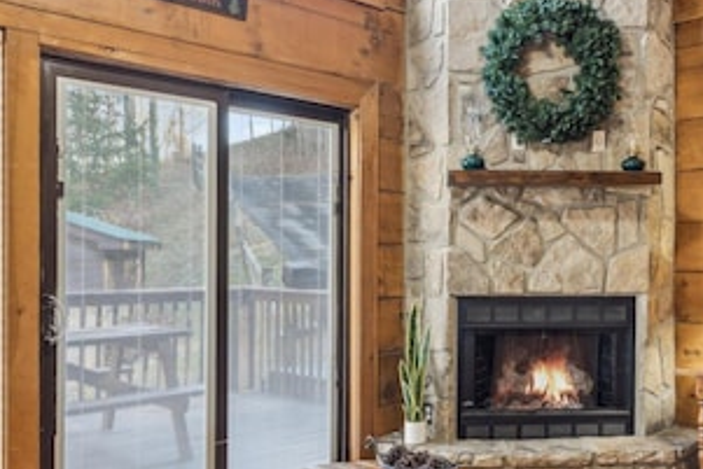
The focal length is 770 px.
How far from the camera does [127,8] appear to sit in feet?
11.4

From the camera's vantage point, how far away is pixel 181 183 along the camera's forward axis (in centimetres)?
370

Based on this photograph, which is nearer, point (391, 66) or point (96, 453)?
point (96, 453)

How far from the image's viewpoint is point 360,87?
4233 mm

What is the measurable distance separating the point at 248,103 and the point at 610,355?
90.4 inches

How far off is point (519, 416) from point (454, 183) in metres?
1.28

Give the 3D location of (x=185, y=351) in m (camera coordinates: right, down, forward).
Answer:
(-0.72, 0.53, 3.70)

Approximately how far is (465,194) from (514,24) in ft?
3.01

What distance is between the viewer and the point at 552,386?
4127 mm

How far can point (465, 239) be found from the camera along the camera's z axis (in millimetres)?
4062

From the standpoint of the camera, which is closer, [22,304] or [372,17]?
[22,304]

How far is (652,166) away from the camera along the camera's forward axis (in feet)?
12.9

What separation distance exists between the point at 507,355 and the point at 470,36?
174 cm

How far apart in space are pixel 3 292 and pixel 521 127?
7.87 feet

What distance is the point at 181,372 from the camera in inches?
145

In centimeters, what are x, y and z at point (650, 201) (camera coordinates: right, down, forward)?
(159, -18, 392)

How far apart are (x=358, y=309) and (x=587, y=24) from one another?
1924 millimetres

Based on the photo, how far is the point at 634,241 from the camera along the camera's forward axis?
12.8 feet

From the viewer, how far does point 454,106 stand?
410cm

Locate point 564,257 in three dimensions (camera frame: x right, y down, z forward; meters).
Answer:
(1.13, 0.12, 3.97)

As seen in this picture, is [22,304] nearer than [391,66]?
Yes
